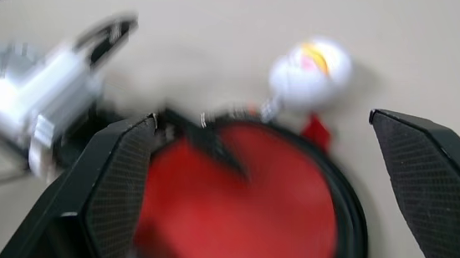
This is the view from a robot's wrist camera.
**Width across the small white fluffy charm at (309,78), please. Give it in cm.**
6.4 centimetres

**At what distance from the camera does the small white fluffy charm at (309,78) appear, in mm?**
244 millimetres

